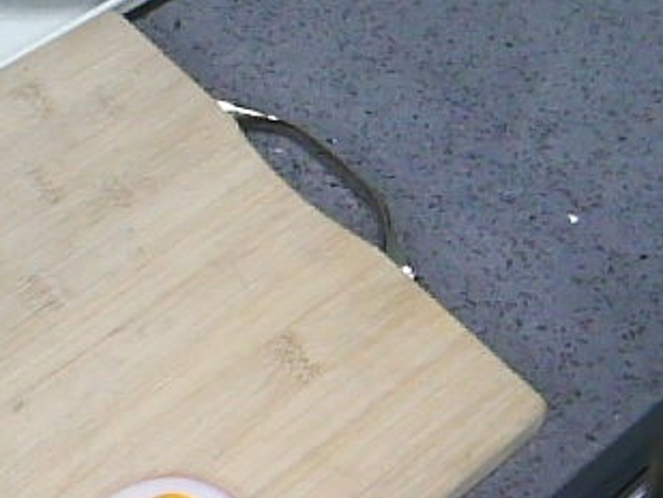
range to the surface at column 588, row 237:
37.2 cm
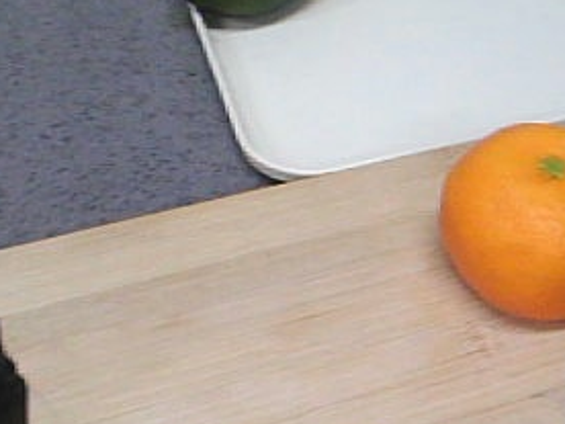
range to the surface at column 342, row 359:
36.3 cm
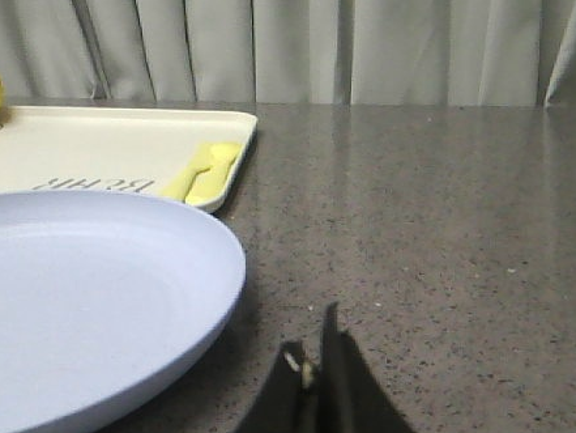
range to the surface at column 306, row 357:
10.4 cm
